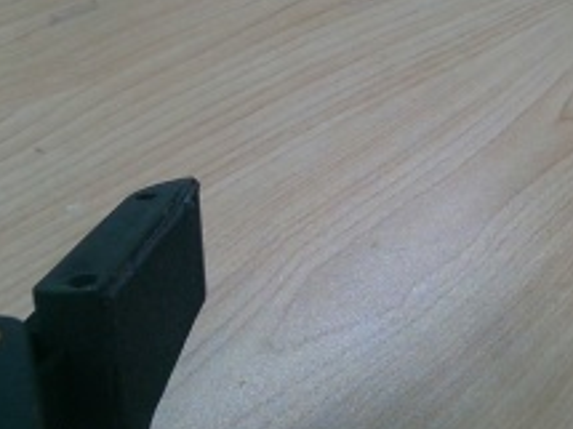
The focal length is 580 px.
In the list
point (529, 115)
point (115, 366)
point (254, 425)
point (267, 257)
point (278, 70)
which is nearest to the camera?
point (115, 366)

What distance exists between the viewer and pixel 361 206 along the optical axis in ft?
0.548

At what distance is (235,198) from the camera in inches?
6.76

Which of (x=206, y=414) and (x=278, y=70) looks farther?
(x=278, y=70)

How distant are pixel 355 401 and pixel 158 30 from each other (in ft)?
0.575

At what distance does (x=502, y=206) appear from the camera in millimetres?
164

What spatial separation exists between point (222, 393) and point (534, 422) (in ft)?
0.222

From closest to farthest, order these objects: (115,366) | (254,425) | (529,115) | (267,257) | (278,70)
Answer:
(115,366)
(254,425)
(267,257)
(529,115)
(278,70)

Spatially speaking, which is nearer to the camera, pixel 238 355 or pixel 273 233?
pixel 238 355

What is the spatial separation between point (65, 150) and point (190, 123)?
1.56 inches

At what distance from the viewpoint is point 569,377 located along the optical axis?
0.128 m

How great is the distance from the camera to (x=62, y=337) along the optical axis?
0.069 metres

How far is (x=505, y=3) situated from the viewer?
247mm

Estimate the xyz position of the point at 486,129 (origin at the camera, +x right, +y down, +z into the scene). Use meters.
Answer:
(0.067, -0.029, 0.188)

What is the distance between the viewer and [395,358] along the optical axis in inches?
5.28

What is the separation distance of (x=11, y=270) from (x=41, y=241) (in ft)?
0.035

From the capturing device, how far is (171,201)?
3.49 inches

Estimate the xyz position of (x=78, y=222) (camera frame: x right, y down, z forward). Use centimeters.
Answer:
(-5.8, 0.2, 16.8)

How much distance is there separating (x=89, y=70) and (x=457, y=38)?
0.144 m

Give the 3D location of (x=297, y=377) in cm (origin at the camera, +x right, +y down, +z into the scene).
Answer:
(0.3, 3.6, 13.2)

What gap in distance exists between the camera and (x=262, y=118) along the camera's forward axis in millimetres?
197

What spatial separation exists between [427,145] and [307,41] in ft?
0.248
